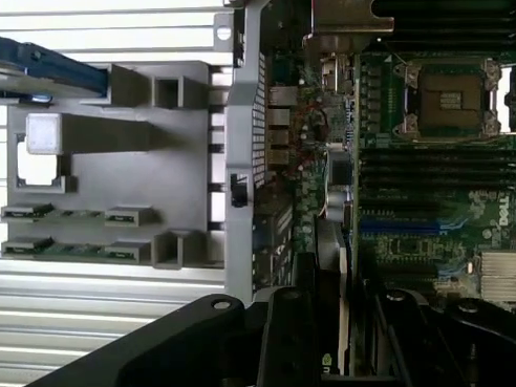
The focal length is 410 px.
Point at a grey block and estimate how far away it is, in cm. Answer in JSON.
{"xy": [52, 132], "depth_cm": 27.8}
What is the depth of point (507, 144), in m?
0.37
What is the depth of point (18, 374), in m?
0.45
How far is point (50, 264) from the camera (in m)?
0.44
